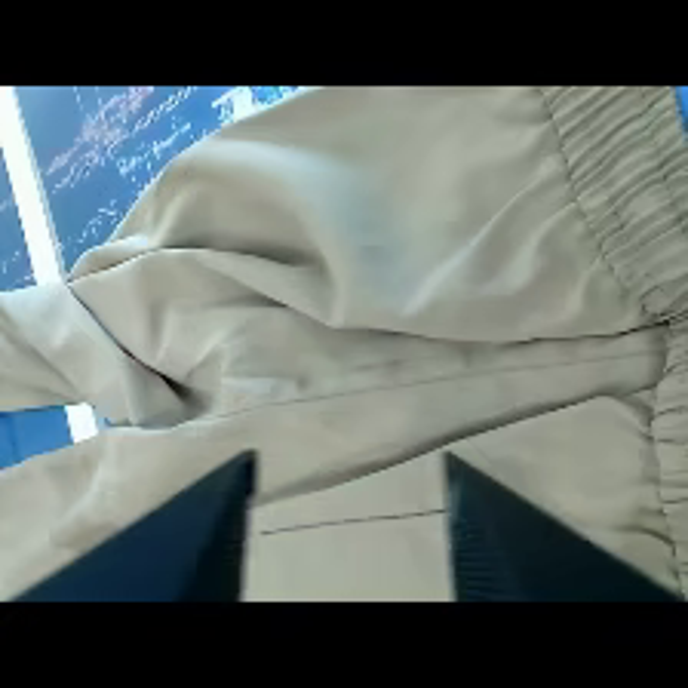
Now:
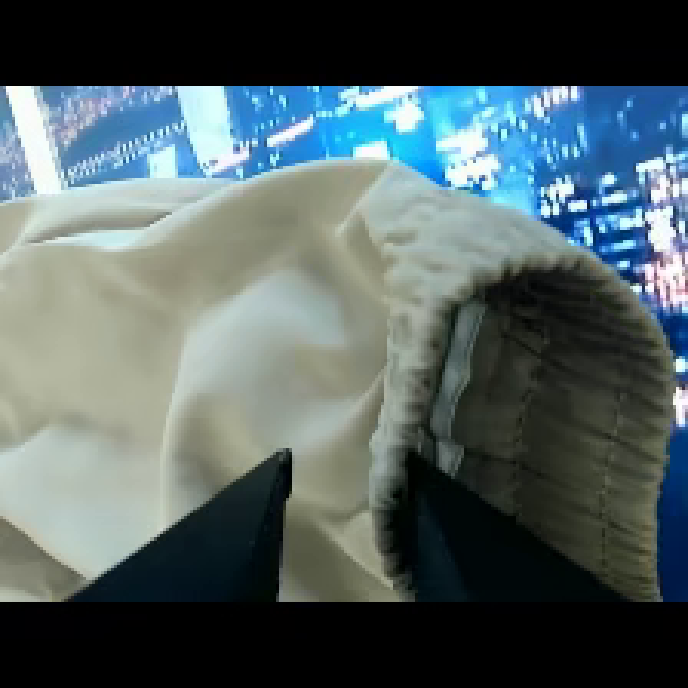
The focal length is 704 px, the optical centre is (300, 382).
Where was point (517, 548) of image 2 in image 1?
on the gripper
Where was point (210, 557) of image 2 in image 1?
on the gripper
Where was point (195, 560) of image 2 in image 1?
on the gripper
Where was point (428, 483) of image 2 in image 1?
on the gripper
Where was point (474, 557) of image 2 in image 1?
on the gripper
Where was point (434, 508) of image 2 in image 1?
on the gripper
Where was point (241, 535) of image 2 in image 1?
on the gripper
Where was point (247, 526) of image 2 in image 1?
on the gripper
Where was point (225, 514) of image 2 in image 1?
on the gripper
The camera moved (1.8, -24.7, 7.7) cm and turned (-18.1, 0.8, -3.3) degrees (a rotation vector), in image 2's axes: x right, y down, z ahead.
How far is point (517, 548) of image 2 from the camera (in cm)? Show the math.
Match in image 1: it moves with the camera, so can't triangulate
Estimated depth ≈ 12.0 cm
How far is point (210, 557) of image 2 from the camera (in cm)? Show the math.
Match in image 1: it moves with the camera, so can't triangulate
Estimated depth ≈ 11.7 cm
